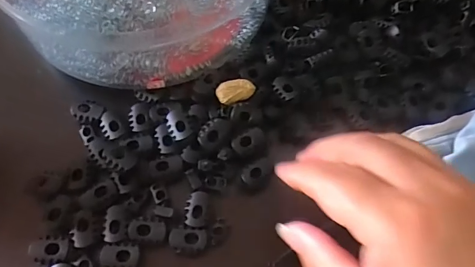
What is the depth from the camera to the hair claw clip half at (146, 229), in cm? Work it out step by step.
Opposite edges: (127, 227), (165, 231)
Physical span across the line of sight ≈ 2.2 cm
Span in pixels = √((165 - 127)² + (231 - 227)²) = 38 px
Focal length ≈ 380 px
Distance = focal length · physical span / span in pixels = 380 · 2.2 / 38 = 22.0 cm
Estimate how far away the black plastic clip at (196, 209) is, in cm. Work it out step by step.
Opposite edges: (198, 191), (193, 227)
Physical span across the line of sight ≈ 2.2 cm
Span in pixels = √((198 - 193)² + (227 - 191)²) = 36 px
Distance = focal length · physical span / span in pixels = 380 · 2.2 / 36 = 23.2 cm
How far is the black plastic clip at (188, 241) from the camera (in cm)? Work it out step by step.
Opposite edges: (168, 239), (207, 239)
Physical span across the line of sight ≈ 2.2 cm
Span in pixels = 207 - 168 = 39 px
Distance = focal length · physical span / span in pixels = 380 · 2.2 / 39 = 21.4 cm
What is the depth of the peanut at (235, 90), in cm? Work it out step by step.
Opposite edges: (216, 96), (255, 85)
Physical span across the line of sight ≈ 2.6 cm
Span in pixels = √((255 - 216)² + (96 - 85)²) = 41 px
Distance = focal length · physical span / span in pixels = 380 · 2.6 / 41 = 24.1 cm
